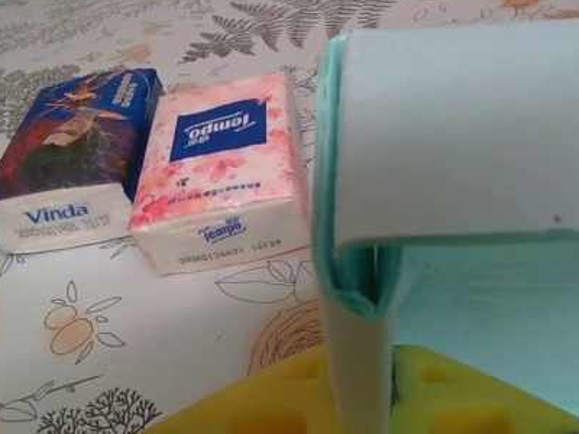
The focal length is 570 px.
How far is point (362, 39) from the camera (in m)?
0.069
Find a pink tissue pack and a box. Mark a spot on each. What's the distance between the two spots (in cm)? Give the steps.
Pink tissue pack: pixel (223, 188), depth ≈ 17.1 cm
Box: pixel (58, 190), depth ≈ 18.2 cm
Difference across the image ≈ 5.7 cm
Depth difference = 18.2 - 17.1 = 1.1 cm
Distance = √(difference across the image² + depth difference²) = √(5.7² + 1.1²) = 5.8 cm
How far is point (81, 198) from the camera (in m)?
0.185
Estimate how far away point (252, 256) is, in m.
0.182
